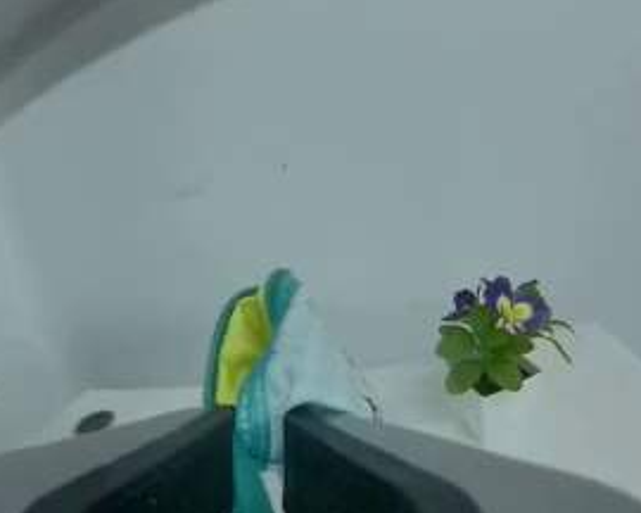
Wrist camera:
(1) I'd like the distance from the camera to the spot at (459, 24). I need it in cm. A rough figure will do.
Solution: 43
(2) How much more distant from the viewpoint is the spot at (124, 345) than the spot at (561, 36)? I need it in cm. A rough figure will do.
Solution: 28
(3) In this image, which is closer: the spot at (143, 359) or the spot at (127, 124)?
Solution: spot at (127, 124)
(4) Please compute the straight-line distance between the spot at (127, 124) and the spot at (459, 24). I need it in cm. A rough figure will do.
Solution: 55
(5) I want the one farther from the camera, the spot at (100, 245) or the spot at (324, 91).
Solution: spot at (100, 245)
